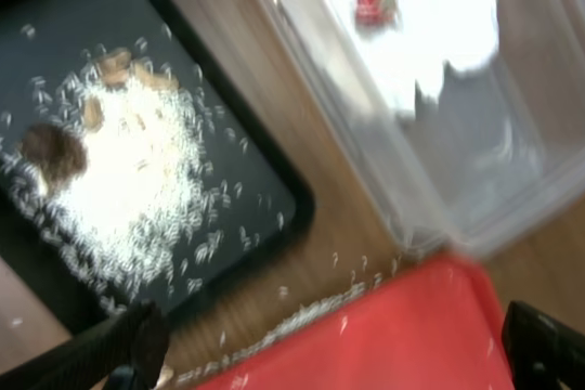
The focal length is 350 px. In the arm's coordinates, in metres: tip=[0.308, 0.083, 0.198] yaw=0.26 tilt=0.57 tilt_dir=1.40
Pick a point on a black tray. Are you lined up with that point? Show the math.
Black tray: pixel (76, 25)
Where the gripper would land: (268, 248)
Error right in the picture ≈ -0.148 m
Error up in the picture ≈ 0.170 m
Picture right, in the arm's axes = (cos(yaw), sin(yaw)) = (cos(0.26), sin(0.26)) = (0.966, 0.257)
Picture up, in the arm's axes = (-sin(yaw), cos(yaw)) = (-0.257, 0.966)
Move = error right × picture right + error up × picture up = -0.148 × (0.966, 0.257) + 0.170 × (-0.257, 0.966) = (-0.187, 0.126) m
Target = tip + move = (0.308, 0.083) + (-0.187, 0.126) = (0.121, 0.209) m
Length of the move = √((-0.187)² + 0.126²) = 0.225 m
Lined up (within 0.02 m)? 0.225 ≥ 0.02, so no
